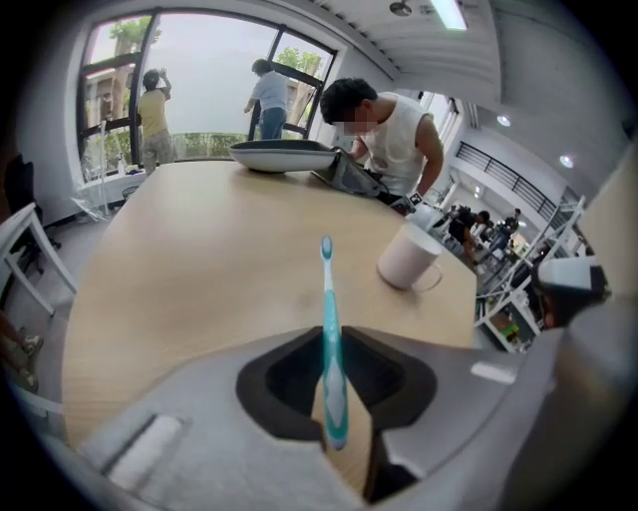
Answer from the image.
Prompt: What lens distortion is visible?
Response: Strong fisheye distortion with dark corners

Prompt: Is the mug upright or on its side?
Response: The mug is standing upright, though it looks tilted in the picture.

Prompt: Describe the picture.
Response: A gripper's fisheye view shows a teal and white toothbrush between its jaws over a wooden table with a pale mug and a shallow dish, while people stand around a bright room with large windows.

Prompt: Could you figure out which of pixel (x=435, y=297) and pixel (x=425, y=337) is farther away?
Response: pixel (x=435, y=297)

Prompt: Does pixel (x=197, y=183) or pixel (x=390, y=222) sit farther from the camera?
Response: pixel (x=390, y=222)

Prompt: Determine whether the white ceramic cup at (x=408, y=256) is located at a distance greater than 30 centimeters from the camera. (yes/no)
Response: no

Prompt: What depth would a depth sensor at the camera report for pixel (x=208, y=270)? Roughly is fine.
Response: 17 centimeters

